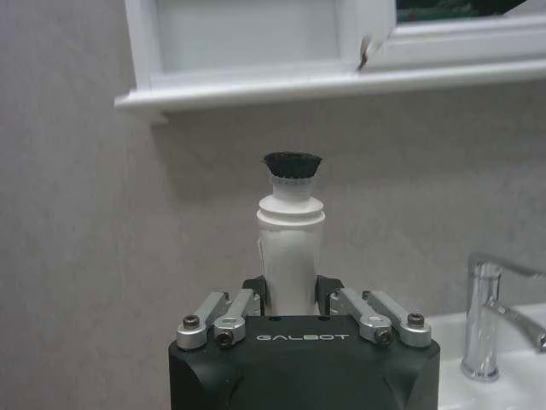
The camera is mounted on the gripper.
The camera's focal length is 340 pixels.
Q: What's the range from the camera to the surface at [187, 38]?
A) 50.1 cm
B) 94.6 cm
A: A)
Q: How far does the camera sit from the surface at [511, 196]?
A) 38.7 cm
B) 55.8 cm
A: B)
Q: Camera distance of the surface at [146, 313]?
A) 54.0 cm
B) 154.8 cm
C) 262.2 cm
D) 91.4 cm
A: A)
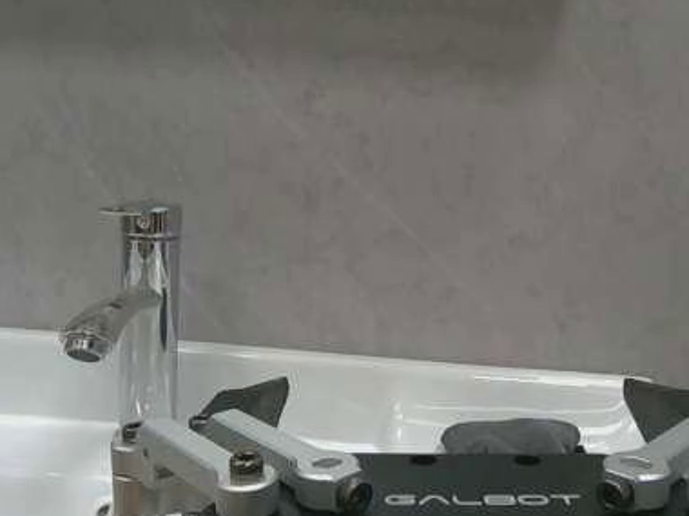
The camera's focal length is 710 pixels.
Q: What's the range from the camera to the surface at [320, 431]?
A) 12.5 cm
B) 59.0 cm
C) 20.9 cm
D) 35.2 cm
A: B)
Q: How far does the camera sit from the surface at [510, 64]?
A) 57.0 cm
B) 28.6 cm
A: A)
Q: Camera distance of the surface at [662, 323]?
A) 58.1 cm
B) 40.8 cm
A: A)
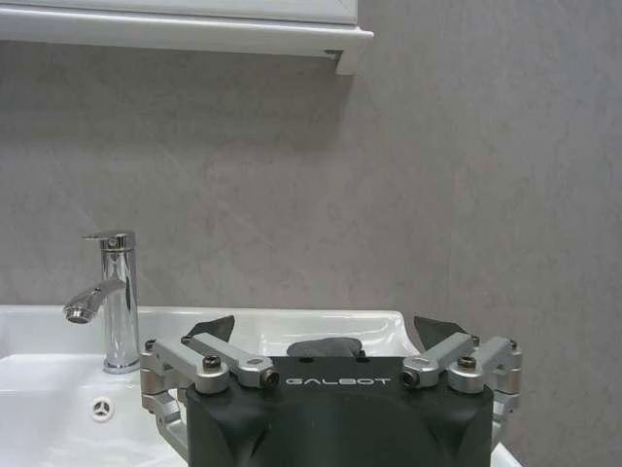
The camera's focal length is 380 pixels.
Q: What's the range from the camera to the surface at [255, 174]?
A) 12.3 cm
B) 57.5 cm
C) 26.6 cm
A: B)
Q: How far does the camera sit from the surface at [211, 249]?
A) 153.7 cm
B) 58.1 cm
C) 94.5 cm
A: B)
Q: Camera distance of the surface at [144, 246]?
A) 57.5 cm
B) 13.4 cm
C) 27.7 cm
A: A)
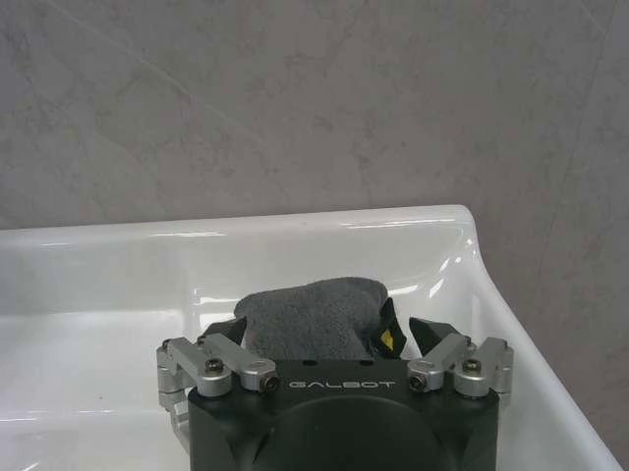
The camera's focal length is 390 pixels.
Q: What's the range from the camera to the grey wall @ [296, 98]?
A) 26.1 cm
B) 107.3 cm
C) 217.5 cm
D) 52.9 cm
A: A)
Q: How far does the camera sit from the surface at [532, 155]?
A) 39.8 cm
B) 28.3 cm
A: B)
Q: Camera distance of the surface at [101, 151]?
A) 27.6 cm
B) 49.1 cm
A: A)
